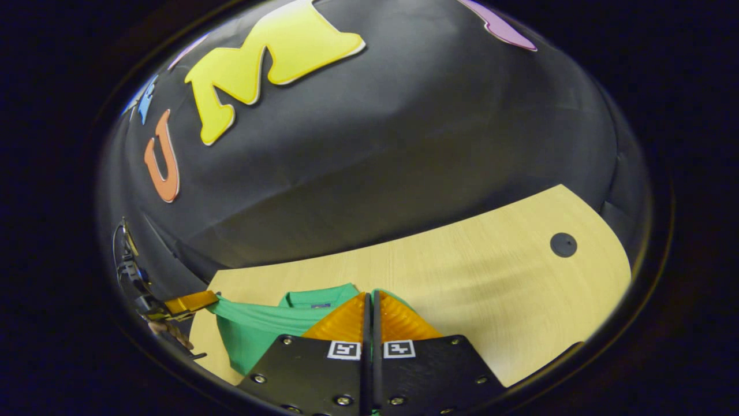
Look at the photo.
<question>What's the distance to the collar located at (316, 297) from the camera position?</question>
<answer>Approx. 289 millimetres</answer>
<question>What's the z-distance of the spot at pixel (398, 247) from the camera?</question>
<answer>Approx. 327 millimetres</answer>
<question>Not the pixel distance, the real one: how far is the spot at pixel (428, 315) from the collar located at (316, 297)?</question>
<answer>Approx. 194 millimetres</answer>
<question>Compute the depth of the spot at pixel (336, 149) in camera coordinates.</question>
<answer>Approx. 243 millimetres</answer>
<question>Let me know whether the spot at pixel (489, 92) is farther from the camera than 130 millimetres. Yes or no?</question>
<answer>Yes</answer>
<question>depth of the spot at pixel (428, 315)</question>
<answer>Approx. 201 millimetres</answer>
<question>Compute the depth of the spot at pixel (426, 257) in camera coordinates.</question>
<answer>Approx. 284 millimetres</answer>
<question>Report the point-to-point distance between the spot at pixel (224, 165) and the spot at pixel (336, 149).</question>
<answer>Approx. 228 millimetres</answer>
